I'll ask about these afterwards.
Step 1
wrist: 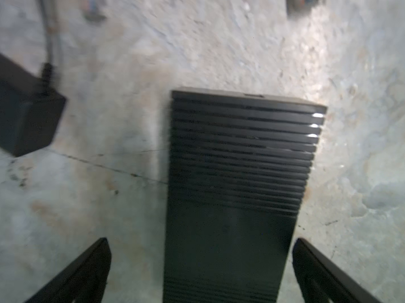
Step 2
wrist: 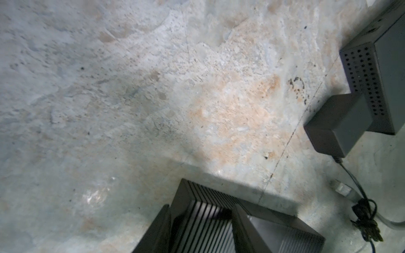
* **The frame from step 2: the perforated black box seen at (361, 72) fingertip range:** 8 inches
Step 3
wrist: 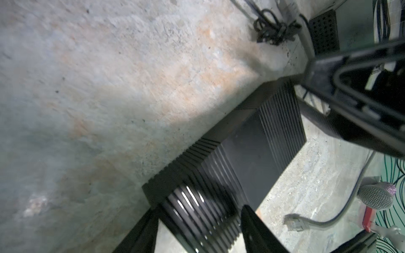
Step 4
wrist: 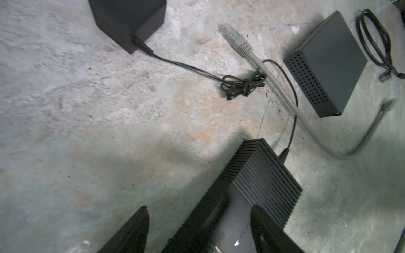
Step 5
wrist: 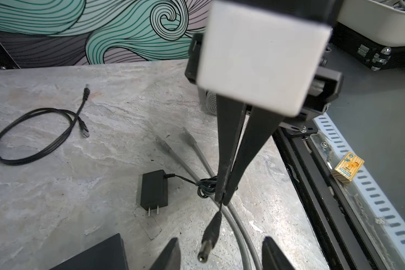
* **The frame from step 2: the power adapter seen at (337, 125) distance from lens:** 5 inches
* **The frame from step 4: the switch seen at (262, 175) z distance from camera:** 5 inches
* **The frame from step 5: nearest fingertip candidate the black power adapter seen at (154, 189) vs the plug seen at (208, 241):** The plug
